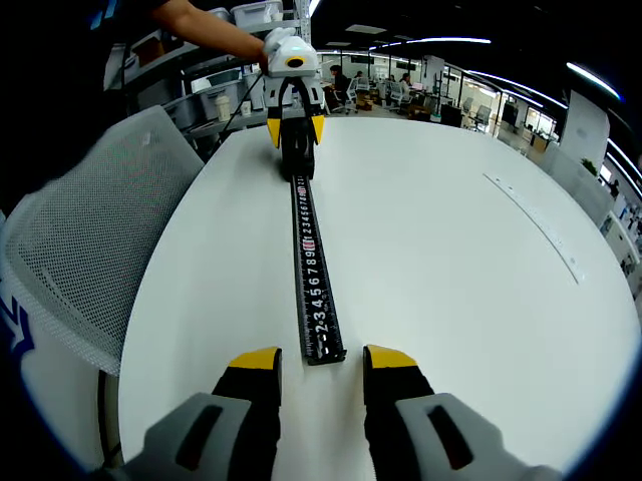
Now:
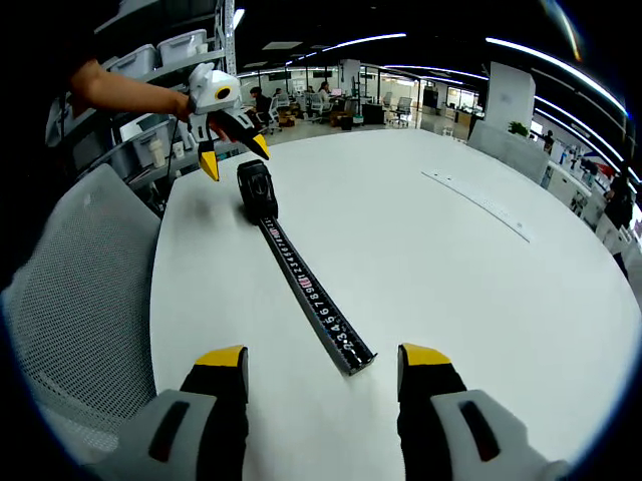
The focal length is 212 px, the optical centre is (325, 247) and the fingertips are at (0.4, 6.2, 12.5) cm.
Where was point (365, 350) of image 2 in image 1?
[338, 341]
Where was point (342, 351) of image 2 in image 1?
[311, 332]
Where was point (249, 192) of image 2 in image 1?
[287, 146]
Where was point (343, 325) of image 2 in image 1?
[327, 303]
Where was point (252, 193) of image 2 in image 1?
[290, 147]
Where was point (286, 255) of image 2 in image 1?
[303, 213]
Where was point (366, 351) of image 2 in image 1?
[338, 343]
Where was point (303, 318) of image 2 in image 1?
[290, 282]
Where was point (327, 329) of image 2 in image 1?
[307, 301]
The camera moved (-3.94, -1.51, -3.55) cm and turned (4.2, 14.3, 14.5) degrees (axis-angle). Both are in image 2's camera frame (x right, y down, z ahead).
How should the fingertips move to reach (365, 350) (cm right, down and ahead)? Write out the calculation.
Same point in image 1: (338, 341)
Lens distortion: small
Without the rotation = (338, 341) rotated by (-4.2, -14.3, -14.5) degrees = (311, 361)
Parallax in x = 311 - 365 = -54 px
Pixels from centre = 311 - 325 = -14 px
Depth = (focal length * move right - pixels from centre * move ahead) / parallax = (212 * (-3.94) - (-14) * (-3.55)) / (-54) = (-835.28 - 49.7) / (-54) = -884.98 / (-54) = 16.4 cm
Right of the camera: about 3.5 cm
Down from the camera: about 8.8 cm
From the fingertips = (right, down, depth) - fingertips = (3.5, 8.8, 16.4) - (0.4, 6.2, 12.5) = (3.1, 2.6, 3.9) cm
Between the fingers? no
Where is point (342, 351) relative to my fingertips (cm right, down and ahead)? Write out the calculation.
Same point in image 1: (311, 332)
Lens distortion: small
Without the rotation = (311, 332) rotated by (-4.2, -14.3, -14.5) degrees = (281, 362)
Parallax in x = 281 - 342 = -61 px
Pixels from centre = 281 - 325 = -44 px
Depth = (focal length * move right - pixels from centre * move ahead) / parallax = (212 * (-3.94) - (-44) * (-3.55)) / (-61) = (-835.28 - 156.2) / (-61) = -991.48 / (-61) = 16.3 cm
Right of the camera: about 1.5 cm
Down from the camera: about 8.8 cm
From the fingertips = (right, down, depth) - fingertips = (1.5, 8.8, 16.3) - (0.4, 6.2, 12.5) = (1.1, 2.6, 3.8) cm
Between the fingers? no
